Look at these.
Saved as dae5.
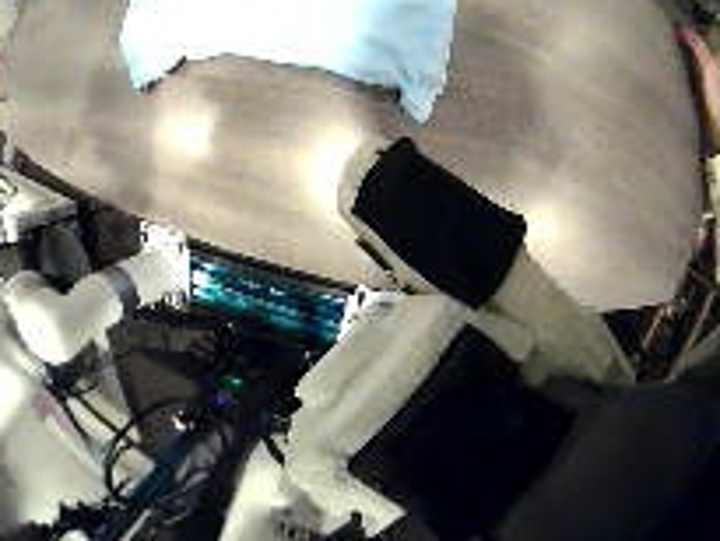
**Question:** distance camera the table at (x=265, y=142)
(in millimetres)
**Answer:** 283 mm

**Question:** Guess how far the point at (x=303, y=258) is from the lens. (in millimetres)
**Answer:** 344 mm

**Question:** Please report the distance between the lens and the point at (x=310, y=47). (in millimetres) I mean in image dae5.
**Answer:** 228 mm

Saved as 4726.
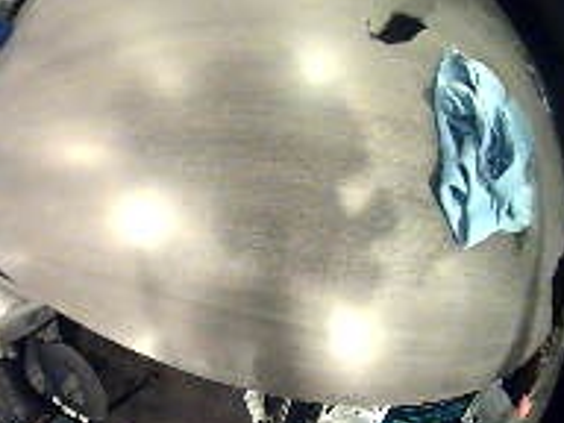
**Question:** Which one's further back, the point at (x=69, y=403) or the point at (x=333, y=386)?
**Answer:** the point at (x=69, y=403)

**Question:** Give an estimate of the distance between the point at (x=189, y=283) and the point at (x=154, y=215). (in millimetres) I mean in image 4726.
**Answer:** 82 mm

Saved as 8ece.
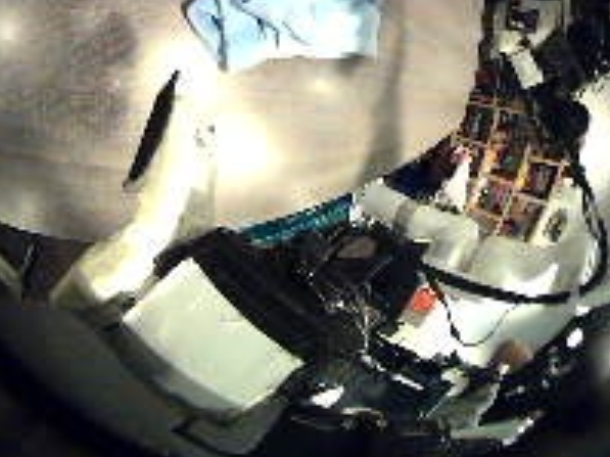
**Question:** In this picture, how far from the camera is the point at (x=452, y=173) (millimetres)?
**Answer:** 1683 mm

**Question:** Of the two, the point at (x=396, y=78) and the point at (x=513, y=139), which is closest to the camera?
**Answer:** the point at (x=396, y=78)

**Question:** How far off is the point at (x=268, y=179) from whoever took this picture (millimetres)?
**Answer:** 315 mm

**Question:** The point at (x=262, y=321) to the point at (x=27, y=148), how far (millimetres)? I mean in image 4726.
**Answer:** 425 mm

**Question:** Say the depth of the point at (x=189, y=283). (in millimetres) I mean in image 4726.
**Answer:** 204 mm

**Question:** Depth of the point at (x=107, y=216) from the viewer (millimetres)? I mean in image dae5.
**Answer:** 1220 mm

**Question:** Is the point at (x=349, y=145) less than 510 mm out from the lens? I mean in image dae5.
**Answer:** yes

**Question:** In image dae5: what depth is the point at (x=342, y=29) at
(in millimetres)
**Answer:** 219 mm

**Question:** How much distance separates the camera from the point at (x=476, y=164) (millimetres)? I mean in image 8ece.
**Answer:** 2150 mm

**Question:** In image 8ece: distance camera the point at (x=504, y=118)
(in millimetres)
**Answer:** 1704 mm

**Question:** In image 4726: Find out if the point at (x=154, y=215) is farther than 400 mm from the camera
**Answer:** no

